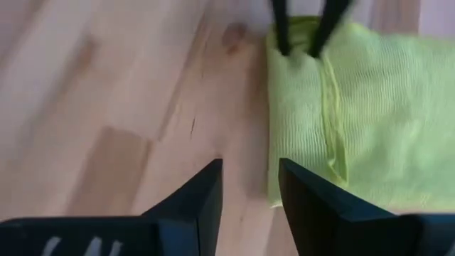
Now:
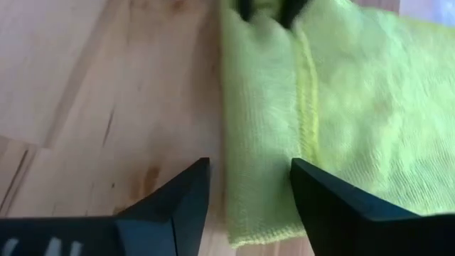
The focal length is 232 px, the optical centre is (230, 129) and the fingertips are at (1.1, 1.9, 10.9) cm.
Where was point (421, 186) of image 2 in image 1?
[435, 178]
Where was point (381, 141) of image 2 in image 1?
[399, 141]
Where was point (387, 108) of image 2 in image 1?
[406, 115]
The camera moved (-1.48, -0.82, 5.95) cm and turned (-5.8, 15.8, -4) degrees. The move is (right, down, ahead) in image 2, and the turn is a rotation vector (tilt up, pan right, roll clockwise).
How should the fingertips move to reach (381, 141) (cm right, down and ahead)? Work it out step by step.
Same point in image 1: (399, 141)
Lens distortion: small
Corrected for the turn = (399, 141) rotated by (5.8, -15.8, 4) degrees = (315, 125)
Shift in x = 315 - 381 = -66 px
Pixels from centre = 315 - 230 = 85 px
Depth = (focal length * move right - pixels from centre * move ahead) / shift = (232 * (-1.48) - 85 * 5.95) / (-66) = (-343.36 - 505.75) / (-66) = -849.11 / (-66) = 12.9 cm
Right of the camera = (x - centre x) * depth / focal length = (381 - 230) * 12.9 / 232 = 8.4 cm
Down from the camera = (y - centre y) * depth / focal length = (141 - 129) * 12.9 / 232 = 0.7 cm
From the fingertips = (right, down, depth) - fingertips = (8.4, 0.7, 12.9) - (1.1, 1.9, 10.9) = (7.3, -1.2, 2.0) cm
If I closed now, would that point be between the fingertips? no
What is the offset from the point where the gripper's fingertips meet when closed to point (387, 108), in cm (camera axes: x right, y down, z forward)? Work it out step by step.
Same point in image 1: (406, 115)
Lens distortion: small
Corrected for the turn = (406, 115) rotated by (5.8, -15.8, 4) degrees = (323, 104)
Shift in x = 323 - 387 = -64 px
Pixels from centre = 323 - 230 = 93 px
Depth = (focal length * move right - pixels from centre * move ahead) / shift = (232 * (-1.48) - 93 * 5.95) / (-64) = (-343.36 - 553.35) / (-64) = -896.71 / (-64) = 14.0 cm
Right of the camera = (x - centre x) * depth / focal length = (387 - 230) * 14.0 / 232 = 9.5 cm
Down from the camera = (y - centre y) * depth / focal length = (108 - 129) * 14.0 / 232 = -1.3 cm
From the fingertips = (right, down, depth) - fingertips = (9.5, -1.3, 14.0) - (1.1, 1.9, 10.9) = (8.4, -3.2, 3.1) cm
If I closed now, would that point be between the fingertips? no
